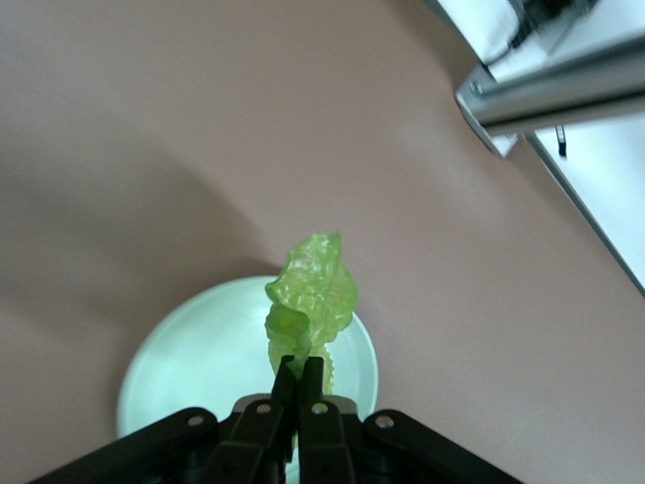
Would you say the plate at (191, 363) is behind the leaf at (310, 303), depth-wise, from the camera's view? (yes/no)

yes

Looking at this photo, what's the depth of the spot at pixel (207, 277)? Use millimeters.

Seen from the camera, the spot at pixel (207, 277) lies at a depth of 299mm.

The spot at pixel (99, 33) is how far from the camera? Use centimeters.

The spot at pixel (99, 33) appears at a camera distance of 25.4cm.

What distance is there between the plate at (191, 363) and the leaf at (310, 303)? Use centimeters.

The plate at (191, 363) and the leaf at (310, 303) are 16.5cm apart.

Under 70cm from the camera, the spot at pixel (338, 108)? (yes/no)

yes

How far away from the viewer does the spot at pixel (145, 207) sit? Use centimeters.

The spot at pixel (145, 207) sits 27.7cm from the camera.

